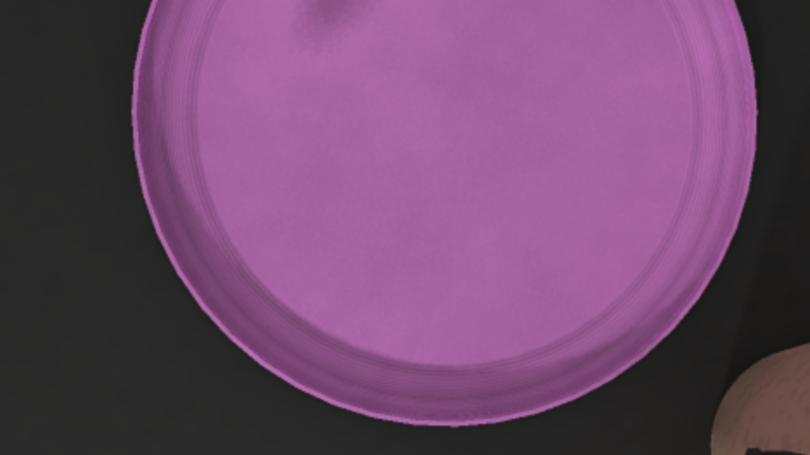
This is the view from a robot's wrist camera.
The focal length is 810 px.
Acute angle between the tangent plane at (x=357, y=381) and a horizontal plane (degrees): 25°
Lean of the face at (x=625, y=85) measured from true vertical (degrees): 90°
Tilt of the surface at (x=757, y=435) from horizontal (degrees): 79°
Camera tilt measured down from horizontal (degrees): 88°
